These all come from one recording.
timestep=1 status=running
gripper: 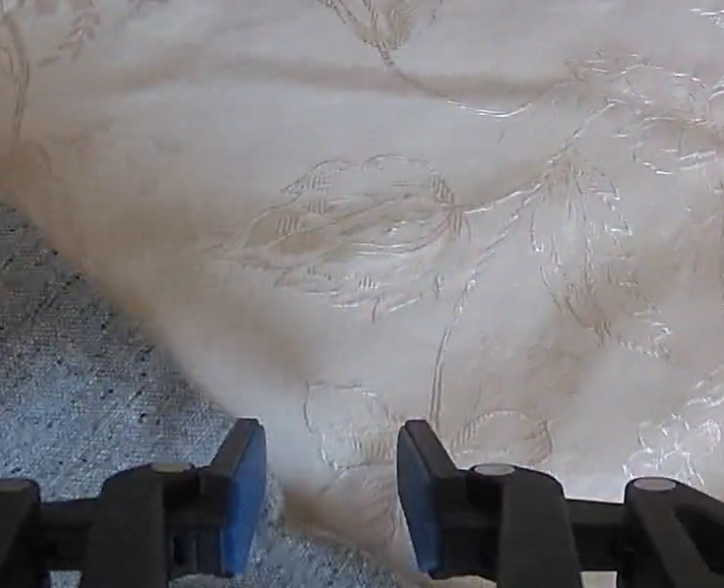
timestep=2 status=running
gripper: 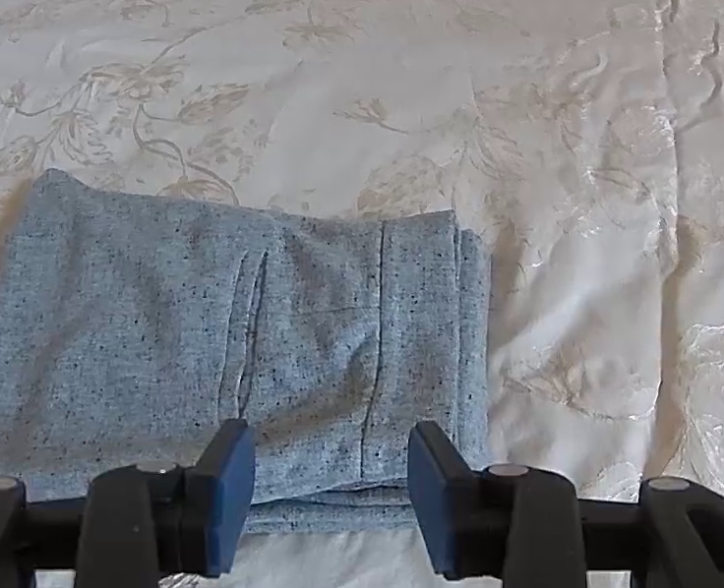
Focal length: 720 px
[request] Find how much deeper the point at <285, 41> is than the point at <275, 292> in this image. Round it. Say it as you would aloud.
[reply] Eight inches.
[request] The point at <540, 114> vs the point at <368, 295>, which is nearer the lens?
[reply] The point at <368, 295>.
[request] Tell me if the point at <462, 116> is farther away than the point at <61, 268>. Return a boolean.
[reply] True
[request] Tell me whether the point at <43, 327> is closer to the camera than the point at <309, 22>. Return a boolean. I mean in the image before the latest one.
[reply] True
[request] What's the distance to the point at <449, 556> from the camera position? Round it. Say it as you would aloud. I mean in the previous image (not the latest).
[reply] Four inches.
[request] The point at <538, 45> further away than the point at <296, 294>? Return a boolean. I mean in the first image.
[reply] True
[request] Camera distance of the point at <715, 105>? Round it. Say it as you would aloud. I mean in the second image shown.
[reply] Twenty inches.
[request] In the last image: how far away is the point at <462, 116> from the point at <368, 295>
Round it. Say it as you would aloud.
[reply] Seven inches.
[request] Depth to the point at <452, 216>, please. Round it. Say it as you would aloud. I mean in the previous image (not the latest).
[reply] Ten inches.
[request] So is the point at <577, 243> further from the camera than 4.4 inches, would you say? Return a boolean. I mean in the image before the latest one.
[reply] True
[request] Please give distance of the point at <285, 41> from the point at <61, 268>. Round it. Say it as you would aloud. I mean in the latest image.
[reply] Twelve inches.
